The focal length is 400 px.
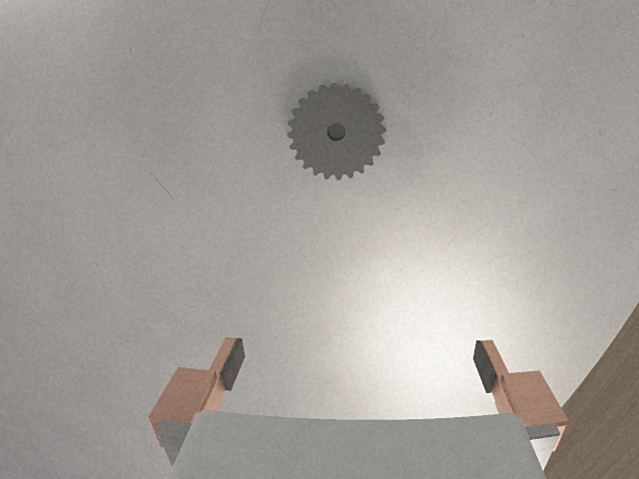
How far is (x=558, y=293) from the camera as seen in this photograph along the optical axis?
9.18 inches

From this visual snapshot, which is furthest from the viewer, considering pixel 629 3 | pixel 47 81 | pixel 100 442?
pixel 100 442

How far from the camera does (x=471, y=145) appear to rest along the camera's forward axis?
0.205 metres

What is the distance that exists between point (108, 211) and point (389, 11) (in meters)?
0.207

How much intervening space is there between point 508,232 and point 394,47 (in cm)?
12.6

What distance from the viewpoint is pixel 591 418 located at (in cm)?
143.4

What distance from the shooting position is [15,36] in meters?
0.196

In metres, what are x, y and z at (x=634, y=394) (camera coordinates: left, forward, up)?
(-1.477, 1.376, -0.751)

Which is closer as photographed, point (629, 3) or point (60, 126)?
point (629, 3)

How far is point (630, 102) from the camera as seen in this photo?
0.183 metres

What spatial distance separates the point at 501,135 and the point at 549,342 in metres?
0.156

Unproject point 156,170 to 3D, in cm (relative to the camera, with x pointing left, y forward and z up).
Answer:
(9.8, 22.4, 4.1)

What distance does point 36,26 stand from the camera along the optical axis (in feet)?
0.636

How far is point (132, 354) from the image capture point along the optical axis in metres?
0.278

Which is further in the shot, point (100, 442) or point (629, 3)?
point (100, 442)

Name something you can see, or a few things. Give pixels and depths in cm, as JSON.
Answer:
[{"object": "gear", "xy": [335, 149], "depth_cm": 19.8}]

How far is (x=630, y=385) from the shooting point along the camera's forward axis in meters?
1.356

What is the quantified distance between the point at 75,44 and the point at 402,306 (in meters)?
0.267
